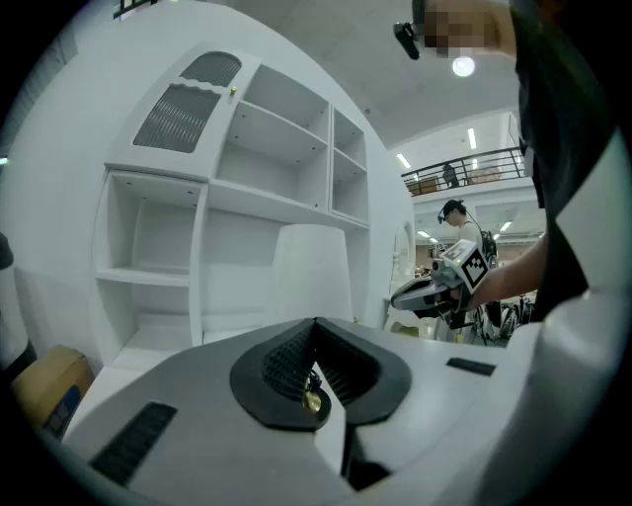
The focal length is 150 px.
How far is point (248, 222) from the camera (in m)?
0.60
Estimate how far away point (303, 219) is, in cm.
63.3
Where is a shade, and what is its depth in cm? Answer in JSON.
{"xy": [311, 272], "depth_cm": 19.9}
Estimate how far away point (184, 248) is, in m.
0.44
